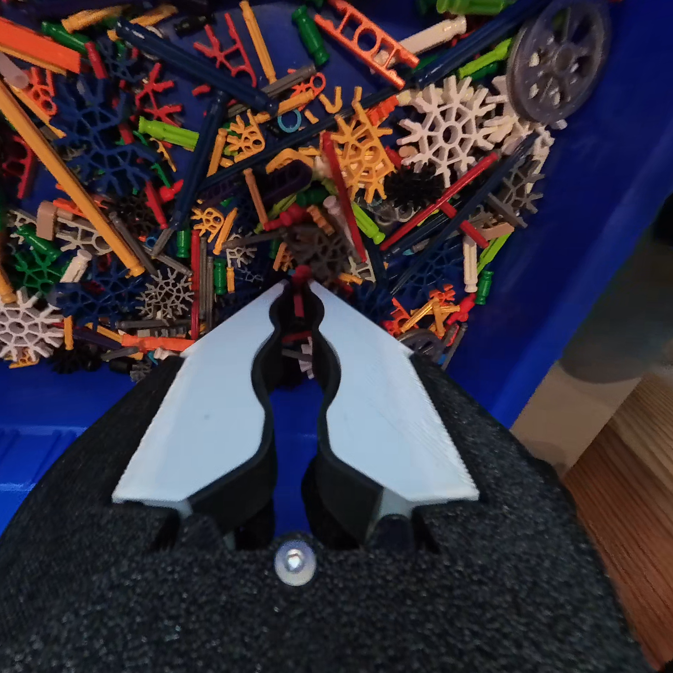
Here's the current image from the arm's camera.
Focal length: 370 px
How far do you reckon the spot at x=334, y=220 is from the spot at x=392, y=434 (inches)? 4.4 inches
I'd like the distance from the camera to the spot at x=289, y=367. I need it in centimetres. 20.1 centimetres
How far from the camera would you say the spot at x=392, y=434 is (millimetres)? 76 millimetres
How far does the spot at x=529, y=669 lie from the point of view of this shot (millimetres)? 45 millimetres
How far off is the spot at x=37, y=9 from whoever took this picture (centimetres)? 10.3 centimetres
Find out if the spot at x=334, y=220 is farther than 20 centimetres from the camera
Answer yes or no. no
